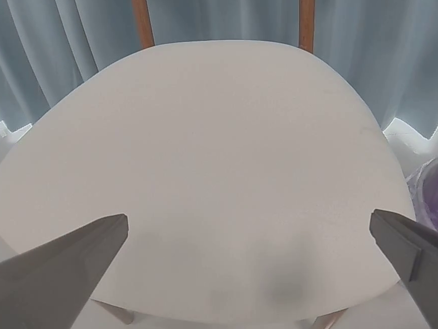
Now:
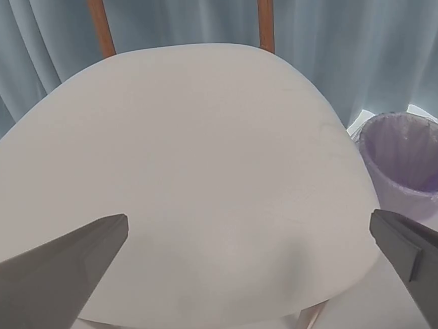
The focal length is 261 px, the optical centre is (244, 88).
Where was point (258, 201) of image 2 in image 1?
[296, 201]
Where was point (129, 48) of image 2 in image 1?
[168, 40]
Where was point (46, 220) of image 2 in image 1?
[80, 203]
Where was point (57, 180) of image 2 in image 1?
[94, 165]
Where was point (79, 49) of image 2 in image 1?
[119, 38]
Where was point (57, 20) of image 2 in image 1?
[97, 9]
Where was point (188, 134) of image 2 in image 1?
[227, 129]
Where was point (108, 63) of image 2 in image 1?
[146, 54]
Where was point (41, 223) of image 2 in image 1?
[74, 206]
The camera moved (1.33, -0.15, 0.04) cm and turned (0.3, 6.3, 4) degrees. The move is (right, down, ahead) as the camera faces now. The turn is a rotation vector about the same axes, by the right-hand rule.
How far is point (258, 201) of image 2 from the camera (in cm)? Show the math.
Same point in image 1: (296, 201)
Lens distortion: too large to triangulate
Estimated depth ≈ 18.3 cm
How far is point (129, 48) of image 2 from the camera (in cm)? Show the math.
Same point in image 1: (168, 40)
Lens distortion: too large to triangulate
Estimated depth ≈ 55.5 cm
